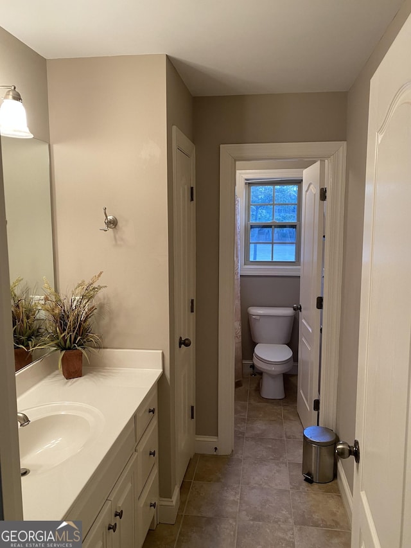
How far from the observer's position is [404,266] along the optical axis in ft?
2.79

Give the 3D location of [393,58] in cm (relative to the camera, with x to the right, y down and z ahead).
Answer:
(42, -49, 94)

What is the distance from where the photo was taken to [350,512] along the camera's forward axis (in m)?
2.28

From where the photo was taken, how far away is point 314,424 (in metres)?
3.01

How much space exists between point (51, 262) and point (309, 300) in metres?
1.85

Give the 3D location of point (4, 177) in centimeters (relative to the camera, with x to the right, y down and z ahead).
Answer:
(-87, -42, 180)

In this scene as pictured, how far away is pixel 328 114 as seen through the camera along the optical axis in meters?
2.64

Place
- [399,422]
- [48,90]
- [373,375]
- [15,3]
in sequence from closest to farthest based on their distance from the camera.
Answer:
[399,422] → [373,375] → [15,3] → [48,90]

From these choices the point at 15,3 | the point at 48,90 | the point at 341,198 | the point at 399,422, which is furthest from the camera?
the point at 341,198

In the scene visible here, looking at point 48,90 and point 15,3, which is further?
point 48,90

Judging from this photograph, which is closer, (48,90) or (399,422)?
(399,422)

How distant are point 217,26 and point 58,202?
113 cm

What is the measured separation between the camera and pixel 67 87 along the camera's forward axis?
2088 millimetres

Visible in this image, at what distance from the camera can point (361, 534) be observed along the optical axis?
1.21 metres

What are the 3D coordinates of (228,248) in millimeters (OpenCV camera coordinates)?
(153, -173, 2809)

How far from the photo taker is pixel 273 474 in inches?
108

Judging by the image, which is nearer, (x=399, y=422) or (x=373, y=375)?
(x=399, y=422)

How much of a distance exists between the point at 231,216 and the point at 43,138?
1.25m

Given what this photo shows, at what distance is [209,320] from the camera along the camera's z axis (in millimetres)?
2891

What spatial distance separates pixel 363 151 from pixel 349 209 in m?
0.43

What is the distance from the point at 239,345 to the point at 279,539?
7.04 ft

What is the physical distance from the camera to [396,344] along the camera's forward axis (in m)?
0.89

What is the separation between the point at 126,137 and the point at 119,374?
119cm
